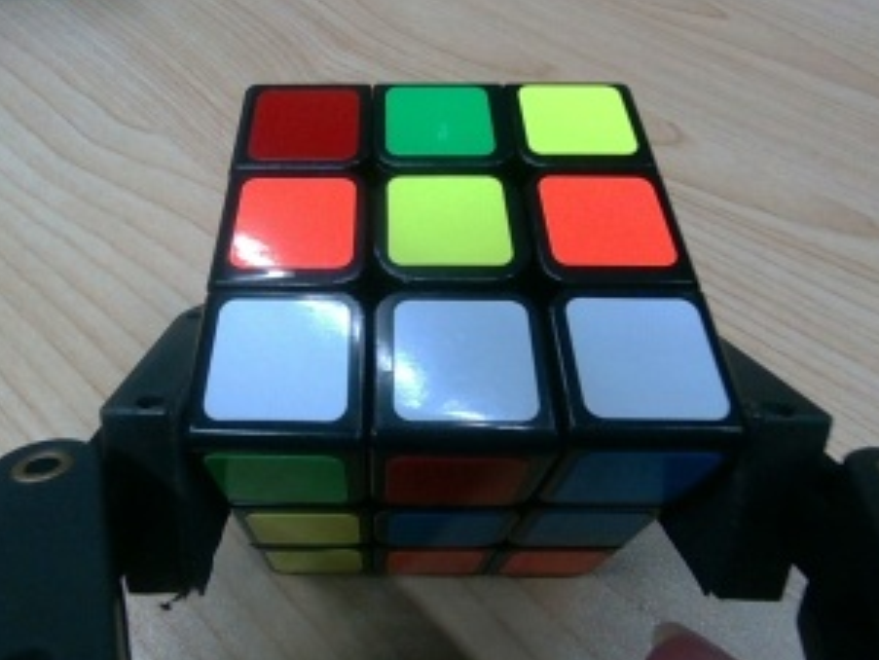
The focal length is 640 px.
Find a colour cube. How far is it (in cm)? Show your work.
Location: (459, 410)
Endpoints: (202, 328), (711, 328)
Apparent size = 711 - 202 = 509 px
True size ≈ 4.8 cm
Distance from the camera = focal length × true size / apparent size = 640 × 4.8 / 509 = 6.0 cm
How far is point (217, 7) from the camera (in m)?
0.207
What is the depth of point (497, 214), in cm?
6.8
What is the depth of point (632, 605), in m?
0.103
